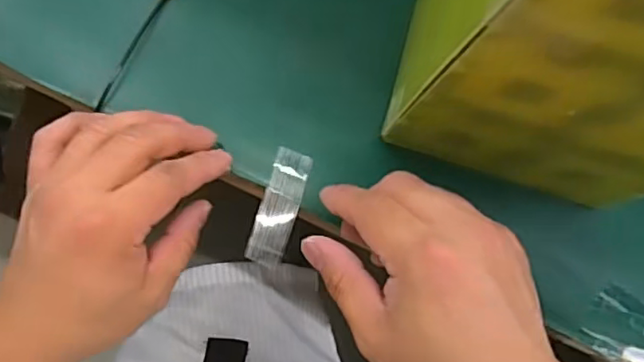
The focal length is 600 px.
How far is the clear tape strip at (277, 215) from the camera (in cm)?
33.9
